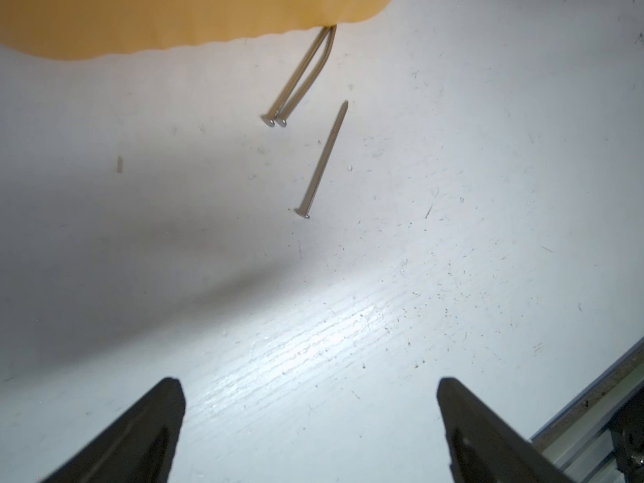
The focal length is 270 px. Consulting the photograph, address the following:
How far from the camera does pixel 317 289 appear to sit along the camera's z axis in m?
0.169

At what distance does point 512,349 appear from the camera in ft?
0.761

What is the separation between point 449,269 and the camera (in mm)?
206

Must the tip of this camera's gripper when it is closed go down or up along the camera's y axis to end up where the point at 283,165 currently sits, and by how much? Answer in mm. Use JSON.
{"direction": "up", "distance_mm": 91}

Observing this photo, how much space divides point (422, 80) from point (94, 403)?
0.862 feet

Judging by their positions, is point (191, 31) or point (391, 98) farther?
point (391, 98)

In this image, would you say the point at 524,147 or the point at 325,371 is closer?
the point at 325,371

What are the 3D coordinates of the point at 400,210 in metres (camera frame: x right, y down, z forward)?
(0.053, -0.020, 0.188)

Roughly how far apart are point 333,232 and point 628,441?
1.187 ft

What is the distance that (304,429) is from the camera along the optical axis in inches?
6.64

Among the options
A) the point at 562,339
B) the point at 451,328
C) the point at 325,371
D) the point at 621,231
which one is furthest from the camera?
the point at 621,231

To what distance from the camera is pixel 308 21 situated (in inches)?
5.96

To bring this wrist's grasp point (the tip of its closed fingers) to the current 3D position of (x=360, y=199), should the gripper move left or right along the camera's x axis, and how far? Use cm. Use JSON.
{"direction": "right", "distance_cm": 2.8}

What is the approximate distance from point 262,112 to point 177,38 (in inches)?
1.97

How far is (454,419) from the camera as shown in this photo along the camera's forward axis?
0.087 m

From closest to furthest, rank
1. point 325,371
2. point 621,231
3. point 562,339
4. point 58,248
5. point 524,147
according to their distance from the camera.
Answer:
1. point 58,248
2. point 325,371
3. point 524,147
4. point 562,339
5. point 621,231

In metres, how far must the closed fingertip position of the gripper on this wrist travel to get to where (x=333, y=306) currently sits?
0.078

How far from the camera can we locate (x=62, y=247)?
4.83 inches

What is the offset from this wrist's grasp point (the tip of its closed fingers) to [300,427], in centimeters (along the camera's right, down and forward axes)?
(-1.1, 5.8, 7.1)

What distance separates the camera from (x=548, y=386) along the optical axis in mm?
250

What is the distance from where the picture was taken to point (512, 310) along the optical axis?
0.230 meters

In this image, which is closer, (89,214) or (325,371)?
(89,214)

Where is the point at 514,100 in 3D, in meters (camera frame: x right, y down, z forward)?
(0.157, -0.108, 0.224)

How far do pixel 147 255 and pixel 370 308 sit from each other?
5.31 inches

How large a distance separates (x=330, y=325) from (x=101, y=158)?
14.9cm

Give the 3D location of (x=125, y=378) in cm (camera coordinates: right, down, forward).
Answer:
(-9.9, 6.5, 13.4)

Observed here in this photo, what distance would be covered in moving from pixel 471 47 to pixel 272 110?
0.164 m
